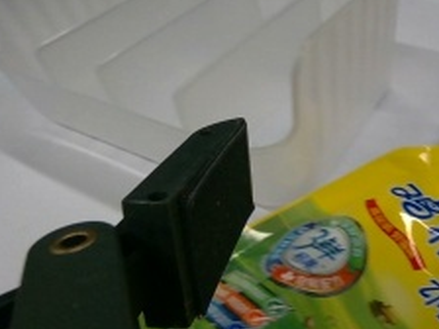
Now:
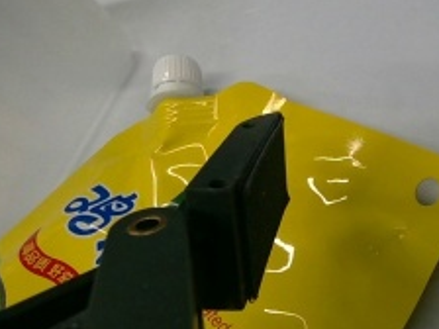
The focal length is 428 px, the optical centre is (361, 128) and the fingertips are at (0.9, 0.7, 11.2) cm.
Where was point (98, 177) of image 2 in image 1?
[407, 176]
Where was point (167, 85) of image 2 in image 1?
out of view
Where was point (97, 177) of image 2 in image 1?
[405, 175]
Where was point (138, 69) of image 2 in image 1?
[387, 99]
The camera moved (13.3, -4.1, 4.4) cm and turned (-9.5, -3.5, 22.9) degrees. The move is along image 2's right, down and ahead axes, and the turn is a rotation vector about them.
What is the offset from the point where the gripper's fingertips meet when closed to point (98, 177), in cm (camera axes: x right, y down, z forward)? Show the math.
Same point in image 1: (407, 176)
Lens distortion: small
With the camera's turn undone = (407, 176) rotated by (9.5, 3.5, -22.9) degrees = (434, 80)
Parallax in x = 434 − 98 = 336 px
Pixels from centre = 434 − 361 = 73 px
Depth = (focal length × move right − pixels from centre × move ahead) ÷ parallax = (428 × 13.3 − 73 × 4.4) ÷ 336 = (5692.4 − 321.2) ÷ 336 = 5371.2 ÷ 336 = 16.0 cm
Right of the camera = (x − centre x) × depth ÷ focal length = (98 − 361) × 16.0 ÷ 428 = -9.8 cm
Down from the camera = (y − centre y) × depth ÷ focal length = (177 − 128) × 16.0 ÷ 428 = 1.8 cm
Offset = (right, down, depth) − fingertips = (-9.8, 1.8, 16.0) − (0.9, 0.7, 11.2) = (-10.7, 1.1, 4.8) cm
Would closing now pinch that exact spot? no
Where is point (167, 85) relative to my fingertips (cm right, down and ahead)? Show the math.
Same point in image 1: out of view, so can't triangulate
Depth by eye ≈ 16.8 cm
Right of the camera = (x − centre x) × depth ÷ focal length = (167 − 361) × 16.8 ÷ 428 = -7.6 cm
Down from the camera = (y − centre y) × depth ÷ focal length = (85 − 128) × 16.8 ÷ 428 = -1.7 cm
Offset = (right, down, depth) − fingertips = (-7.6, -1.7, 16.8) − (0.9, 0.7, 11.2) = (-8.5, -2.4, 5.6) cm
Would closing now pinch that exact spot? no
